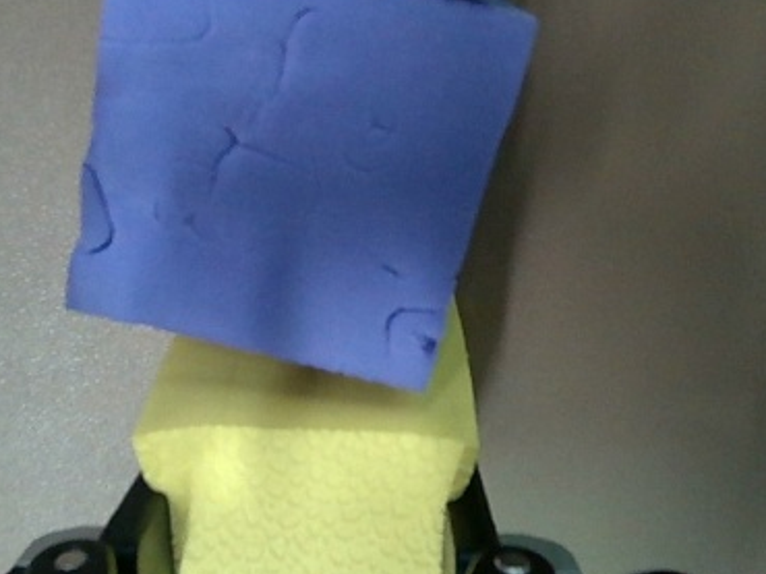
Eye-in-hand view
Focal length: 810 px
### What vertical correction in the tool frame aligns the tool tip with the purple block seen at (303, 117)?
up: 3.2 in

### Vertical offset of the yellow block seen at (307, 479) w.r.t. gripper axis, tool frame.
up: 0.8 in

